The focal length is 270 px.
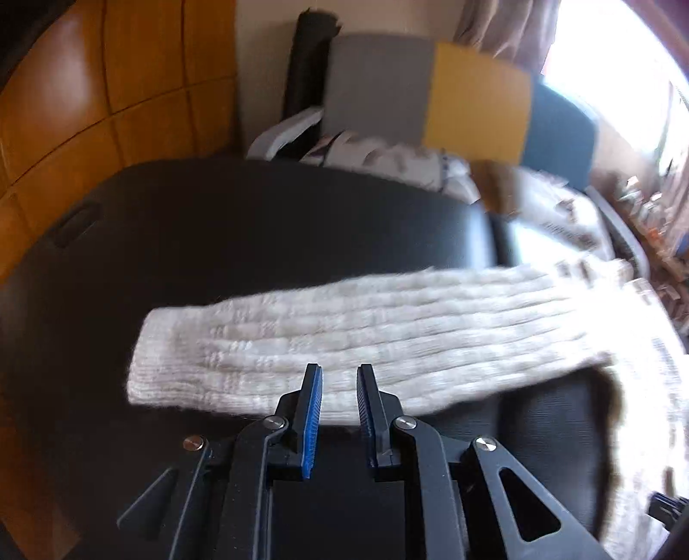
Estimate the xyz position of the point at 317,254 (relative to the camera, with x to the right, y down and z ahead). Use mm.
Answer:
(-22, -46, 259)

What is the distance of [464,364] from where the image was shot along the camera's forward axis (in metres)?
0.17

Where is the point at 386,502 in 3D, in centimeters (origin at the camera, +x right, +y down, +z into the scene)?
(2.7, 11.8, 12.1)

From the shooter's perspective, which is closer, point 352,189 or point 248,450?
point 248,450

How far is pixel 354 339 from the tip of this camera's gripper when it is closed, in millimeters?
51

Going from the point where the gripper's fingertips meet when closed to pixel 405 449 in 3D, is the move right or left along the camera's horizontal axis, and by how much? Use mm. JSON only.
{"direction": "right", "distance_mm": 20}

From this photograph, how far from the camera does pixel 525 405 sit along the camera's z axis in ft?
0.52

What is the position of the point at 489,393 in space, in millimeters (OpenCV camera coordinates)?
(108, 67, 160)

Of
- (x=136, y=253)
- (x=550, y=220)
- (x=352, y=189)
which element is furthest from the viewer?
(x=550, y=220)

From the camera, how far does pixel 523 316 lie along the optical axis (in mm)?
195

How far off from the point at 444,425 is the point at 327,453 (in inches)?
3.07

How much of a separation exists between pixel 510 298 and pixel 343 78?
0.90m

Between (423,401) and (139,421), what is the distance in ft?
0.68

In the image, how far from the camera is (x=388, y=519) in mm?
114

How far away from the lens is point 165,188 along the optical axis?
1.198 ft

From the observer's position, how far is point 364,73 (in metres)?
0.65

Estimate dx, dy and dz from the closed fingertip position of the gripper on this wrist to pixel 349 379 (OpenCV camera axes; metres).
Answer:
(0.007, 0.015, 0.031)

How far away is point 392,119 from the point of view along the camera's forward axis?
734mm

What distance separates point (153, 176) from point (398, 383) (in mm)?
582

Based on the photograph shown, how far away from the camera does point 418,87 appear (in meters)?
0.64

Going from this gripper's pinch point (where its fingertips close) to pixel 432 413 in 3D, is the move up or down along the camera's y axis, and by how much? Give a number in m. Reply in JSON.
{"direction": "down", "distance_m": 0.040}

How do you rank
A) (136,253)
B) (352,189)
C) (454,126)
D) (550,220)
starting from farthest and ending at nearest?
1. (454,126)
2. (550,220)
3. (352,189)
4. (136,253)

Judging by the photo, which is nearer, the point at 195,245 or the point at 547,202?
the point at 195,245

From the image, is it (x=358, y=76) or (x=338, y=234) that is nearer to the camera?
(x=338, y=234)

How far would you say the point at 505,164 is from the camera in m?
0.70

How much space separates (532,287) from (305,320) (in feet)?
0.74

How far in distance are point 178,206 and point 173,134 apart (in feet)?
2.65
